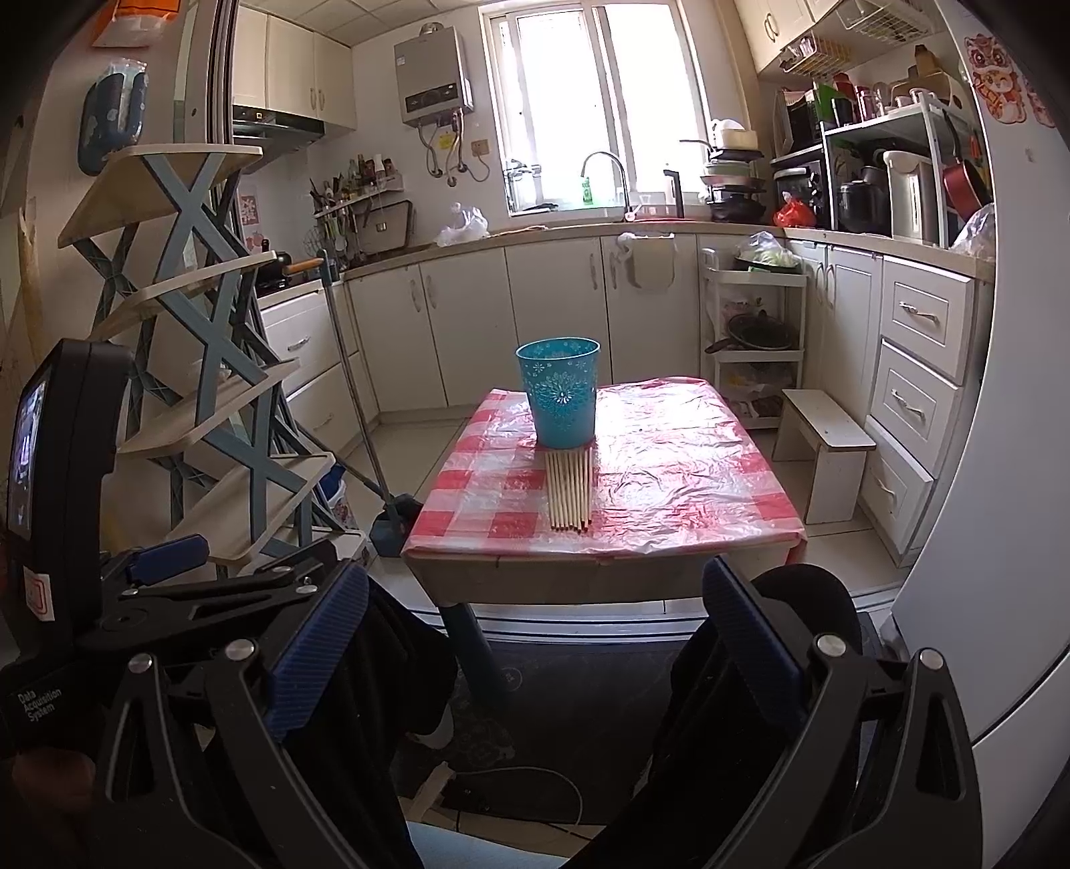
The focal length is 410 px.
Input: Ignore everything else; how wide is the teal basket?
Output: 0.108 m.
